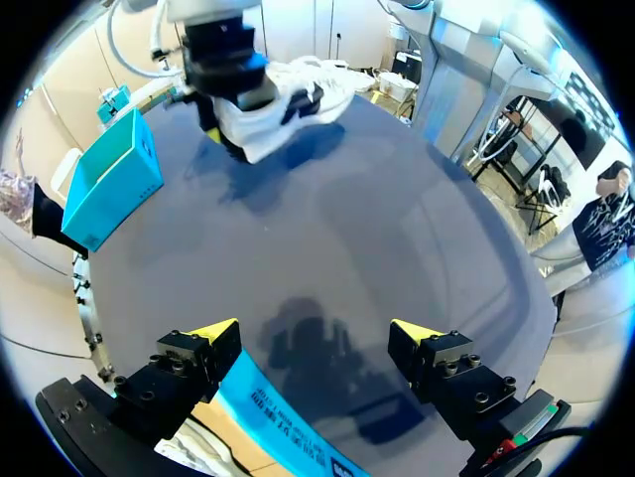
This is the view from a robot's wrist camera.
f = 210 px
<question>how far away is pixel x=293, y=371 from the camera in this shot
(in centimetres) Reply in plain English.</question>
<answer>Pixel x=293, y=371 lies at roughly 27.1 cm from the camera.</answer>
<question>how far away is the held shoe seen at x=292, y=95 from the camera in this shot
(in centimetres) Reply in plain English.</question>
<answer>The held shoe seen at x=292, y=95 lies at roughly 25.2 cm from the camera.</answer>
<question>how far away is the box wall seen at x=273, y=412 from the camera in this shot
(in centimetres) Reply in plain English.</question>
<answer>The box wall seen at x=273, y=412 lies at roughly 19.1 cm from the camera.</answer>
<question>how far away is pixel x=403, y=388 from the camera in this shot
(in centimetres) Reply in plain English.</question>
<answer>Pixel x=403, y=388 lies at roughly 25.8 cm from the camera.</answer>
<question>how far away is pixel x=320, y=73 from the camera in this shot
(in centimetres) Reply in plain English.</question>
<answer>Pixel x=320, y=73 lies at roughly 27.0 cm from the camera.</answer>
